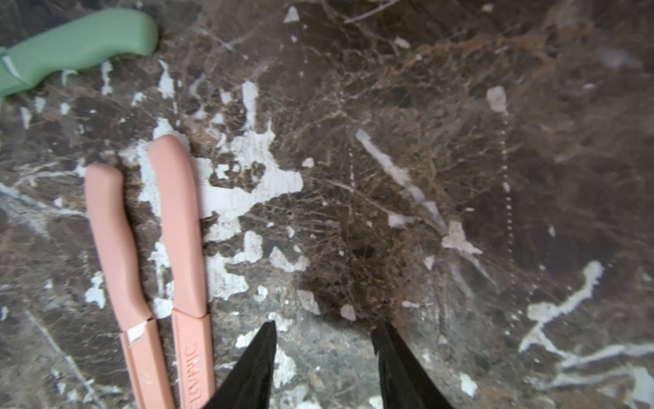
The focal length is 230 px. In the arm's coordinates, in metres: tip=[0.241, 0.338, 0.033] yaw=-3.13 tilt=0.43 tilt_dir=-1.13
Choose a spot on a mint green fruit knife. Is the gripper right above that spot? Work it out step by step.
Mint green fruit knife: pixel (78, 44)
Where the gripper would land: (333, 308)
Error right in the picture: about -0.129 m
Error up in the picture: about 0.123 m
Picture right, in the arm's axes = (cos(yaw), sin(yaw)) = (cos(-3.13), sin(-3.13)) = (-1.000, -0.012)
Picture up, in the arm's axes = (-sin(yaw), cos(yaw)) = (0.012, -1.000)
Move = error right * picture right + error up * picture up = -0.129 * (-1.000, -0.012) + 0.123 * (0.012, -1.000) = (0.130, -0.121) m
Goal = tip + move = (0.241, 0.338) + (0.130, -0.121) = (0.371, 0.217) m
Length of the move = sqrt(0.130^2 + (-0.121)^2) = 0.178 m
Lined up (within 0.02 m)? 0.178 >= 0.02, so no
